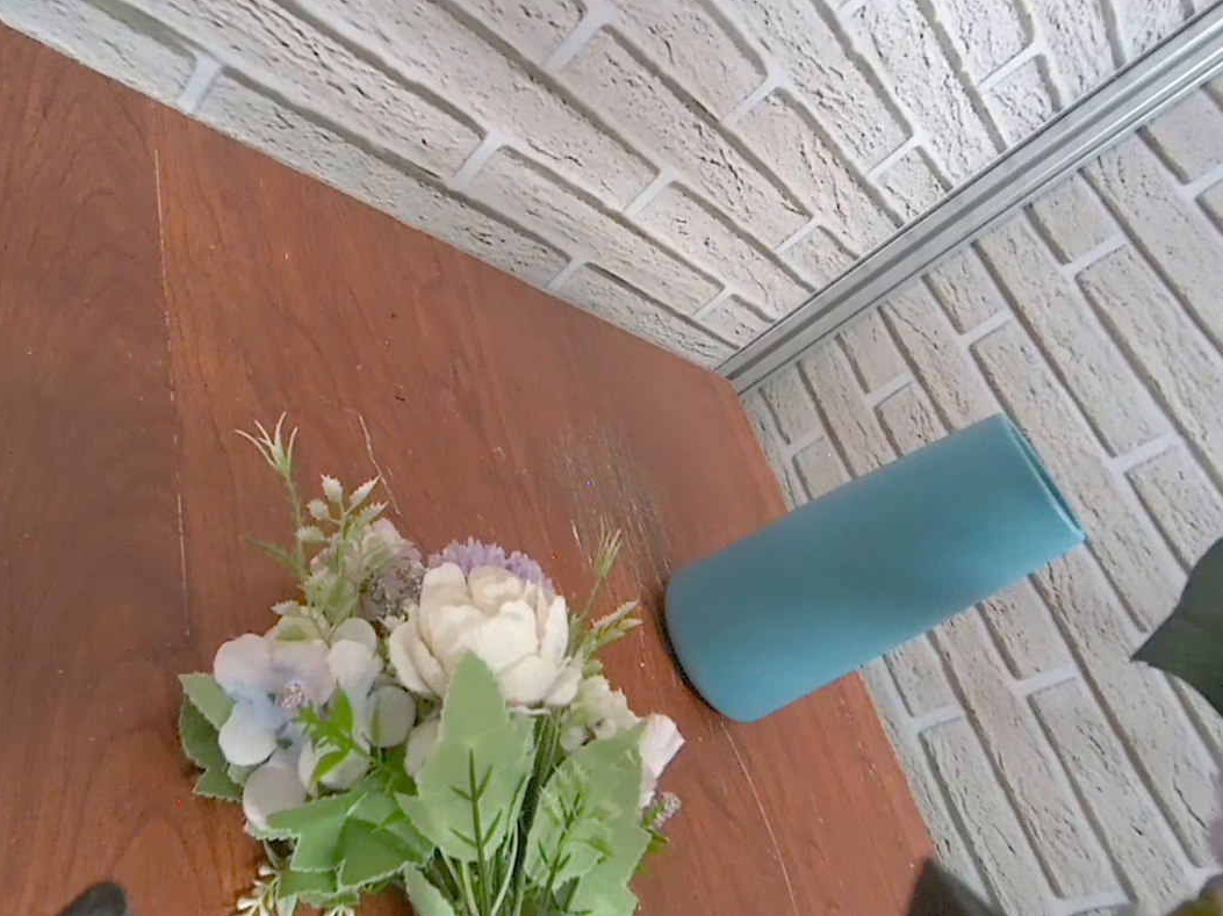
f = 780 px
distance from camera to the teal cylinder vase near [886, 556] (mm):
411
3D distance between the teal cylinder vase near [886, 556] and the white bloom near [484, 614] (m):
0.273
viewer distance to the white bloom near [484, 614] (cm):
22.7
